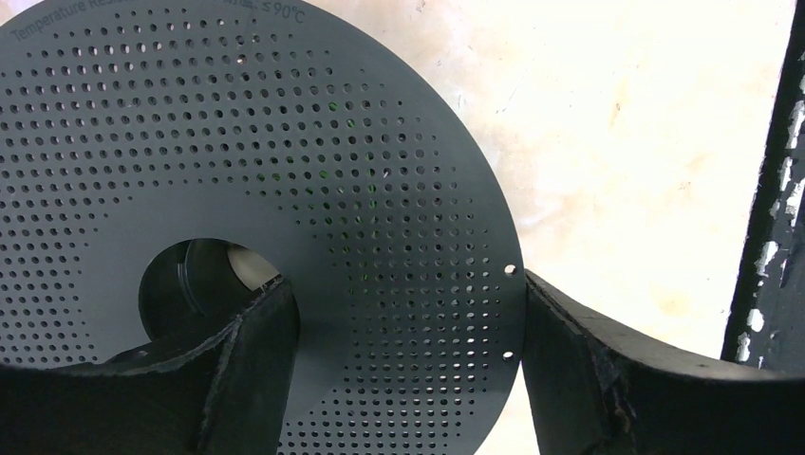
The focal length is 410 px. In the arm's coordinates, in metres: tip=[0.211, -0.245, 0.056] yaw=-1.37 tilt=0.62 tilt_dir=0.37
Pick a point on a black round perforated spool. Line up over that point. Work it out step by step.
Black round perforated spool: at (211, 118)
Where the gripper would land: (409, 280)
Gap right in the picture ≈ -0.054 m
Gap up in the picture ≈ 0.057 m
Picture right, in the arm's axes = (cos(yaw), sin(yaw)) = (cos(-1.37), sin(-1.37)) = (0.199, -0.980)
Picture up, in the arm's axes = (-sin(yaw), cos(yaw)) = (0.980, 0.199)
Move = gap right × picture right + gap up × picture up = -0.054 × (0.199, -0.980) + 0.057 × (0.980, 0.199) = (0.045, 0.064) m
New position = tip + move = (0.211, -0.245) + (0.045, 0.064) = (0.256, -0.181) m
Distance to move = √(0.045² + 0.064²) = 0.078 m
Lined up to begin with (within 0.02 m)? 0.078 ≥ 0.02, so no
